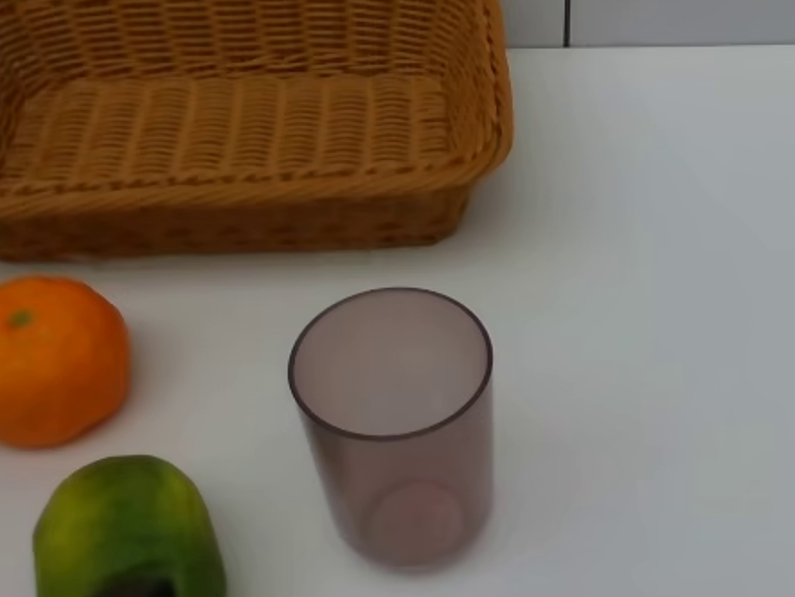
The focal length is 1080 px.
- If a pointer landed on the orange at x=49, y=353 when it was meant for the cup, which direction would correct it, left or right?
- Right.
- For someone facing the lens head-on, which arm, right or left, could reach the orange at x=49, y=353 without crossing their body?
- Right.
